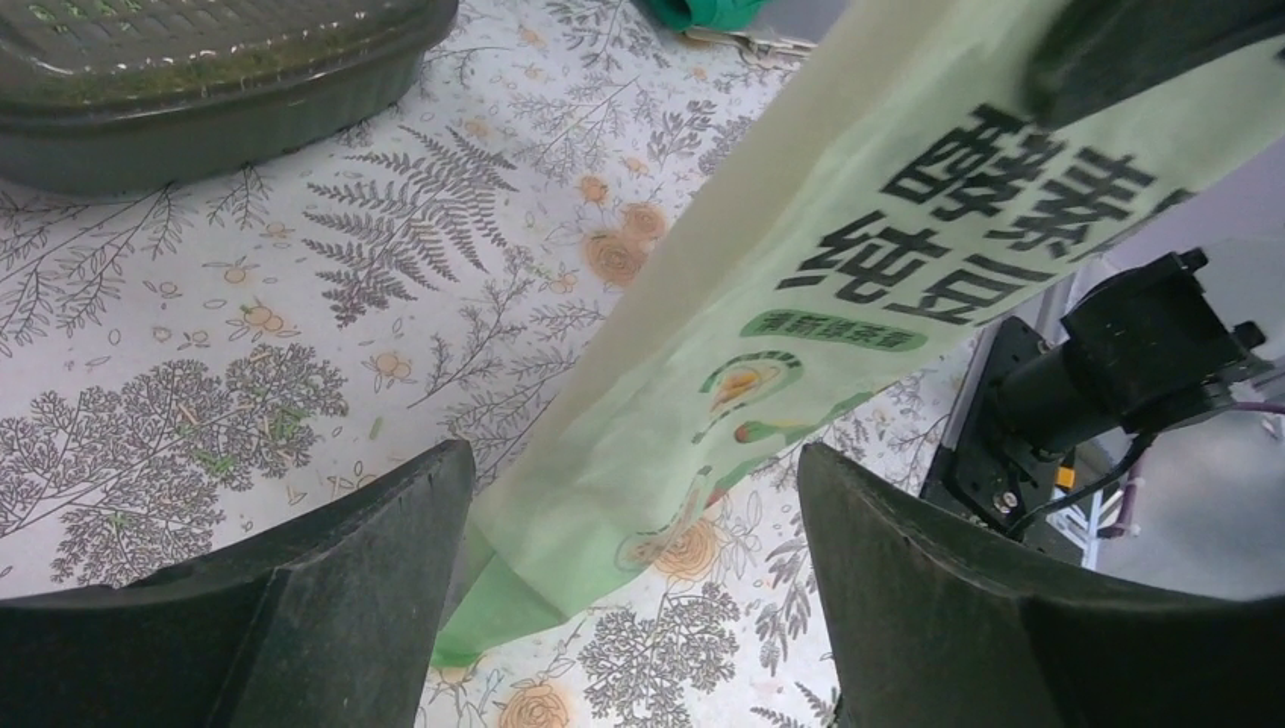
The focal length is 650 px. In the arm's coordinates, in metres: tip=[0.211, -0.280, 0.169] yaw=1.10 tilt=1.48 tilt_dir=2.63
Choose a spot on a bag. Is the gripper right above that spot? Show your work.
Bag: at (894, 211)
Where the gripper would land: (636, 453)
Gap right in the picture ~ 0.016 m
Gap up in the picture ~ 0.012 m
Picture right, in the arm's axes = (cos(yaw), sin(yaw)) = (cos(1.10), sin(1.10)) = (0.454, 0.891)
Picture up, in the arm's axes = (-sin(yaw), cos(yaw)) = (-0.891, 0.454)
Move = gap right * picture right + gap up * picture up = 0.016 * (0.454, 0.891) + 0.012 * (-0.891, 0.454) = (-0.003, 0.020) m
Target = tip + move = (0.211, -0.280) + (-0.003, 0.020) = (0.208, -0.260) m
Length of the move = sqrt((-0.003)**2 + 0.020**2) = 0.02022 m
Lined up (within 0.02 m)? 0.02022 >= 0.02, so no
